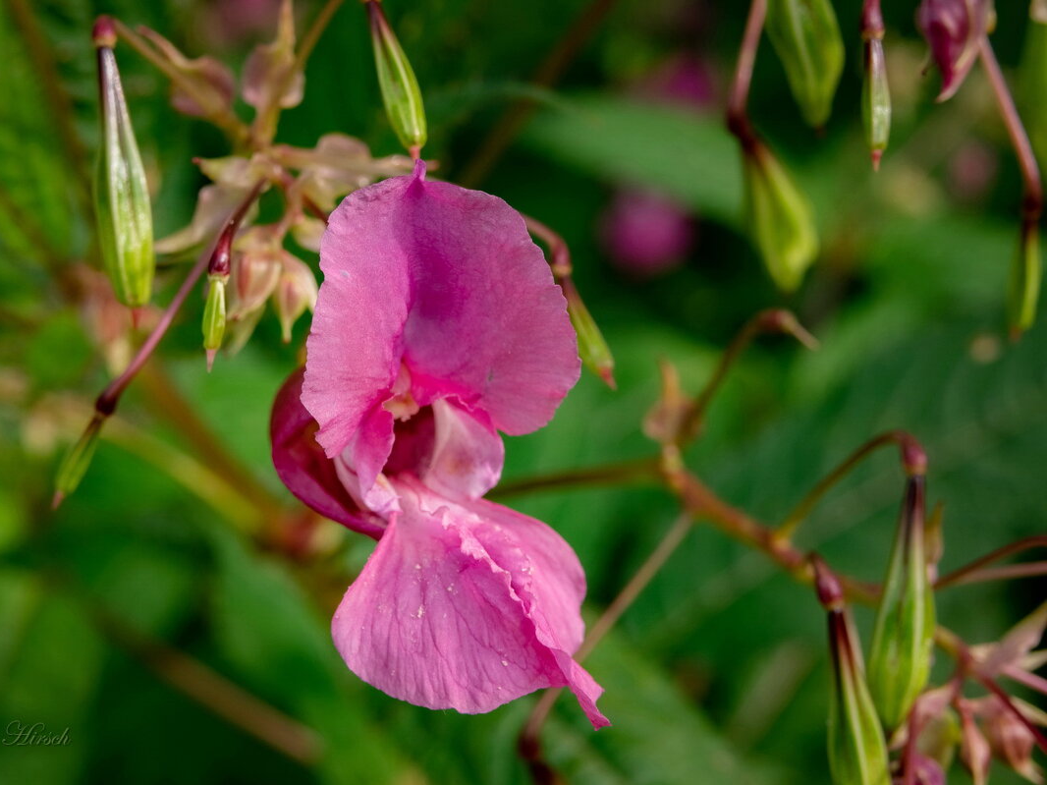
Would you mind estimating how wide the lower pink petal seen at x=454, y=616 is? -> ~1.5 centimetres
How much is the width of the pink flower seen at x=436, y=443? -> ~2.0 centimetres
the upper hooded petal seen at x=435, y=308, width -> ~1.8 centimetres
From this photo, how wide is the drooping seed capsule seen at x=120, y=184? -> ~0.4 centimetres
How long is the drooping seed capsule seen at x=120, y=184, as best you can tell? -> ~2.1 centimetres
The pink flower seen at x=436, y=443 length? -> ~3.8 centimetres
